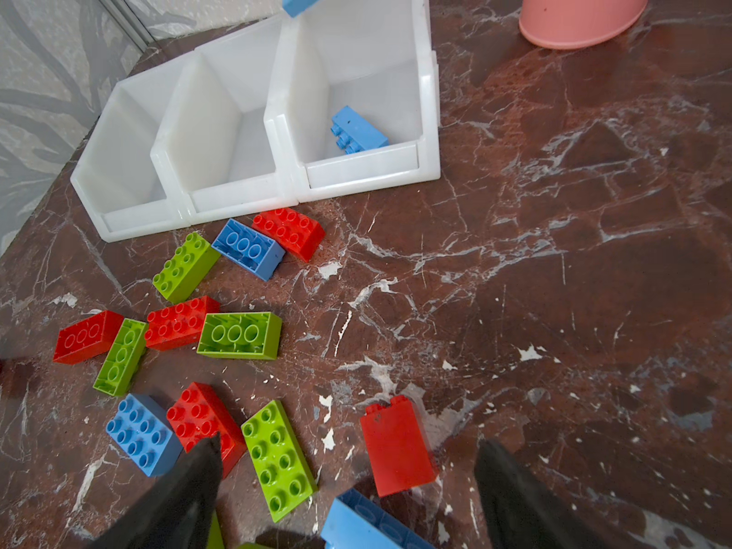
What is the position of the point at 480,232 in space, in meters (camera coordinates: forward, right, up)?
(0.243, 0.086, 0.030)

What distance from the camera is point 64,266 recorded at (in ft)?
1.240

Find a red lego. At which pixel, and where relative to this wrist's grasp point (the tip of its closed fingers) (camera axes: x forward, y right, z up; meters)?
(395, 444), offset (0.080, 0.024, -0.037)

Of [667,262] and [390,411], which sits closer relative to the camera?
[390,411]

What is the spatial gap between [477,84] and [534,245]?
0.167m

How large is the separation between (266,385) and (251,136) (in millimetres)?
274

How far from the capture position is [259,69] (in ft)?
1.115

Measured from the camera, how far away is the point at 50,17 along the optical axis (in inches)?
19.51

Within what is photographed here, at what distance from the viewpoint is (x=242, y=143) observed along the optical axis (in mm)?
363

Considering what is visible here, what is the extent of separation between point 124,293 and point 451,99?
0.392m

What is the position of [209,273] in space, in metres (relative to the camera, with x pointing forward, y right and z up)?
(0.302, -0.159, 0.001)

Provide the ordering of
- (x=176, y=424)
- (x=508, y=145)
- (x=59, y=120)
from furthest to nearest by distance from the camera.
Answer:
(x=59, y=120) → (x=508, y=145) → (x=176, y=424)

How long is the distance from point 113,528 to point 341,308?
195mm

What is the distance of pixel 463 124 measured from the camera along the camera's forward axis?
28.8 cm

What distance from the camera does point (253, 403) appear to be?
0.237 metres

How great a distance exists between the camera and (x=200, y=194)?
0.283 metres

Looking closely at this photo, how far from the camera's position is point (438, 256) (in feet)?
0.802

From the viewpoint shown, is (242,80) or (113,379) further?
(242,80)
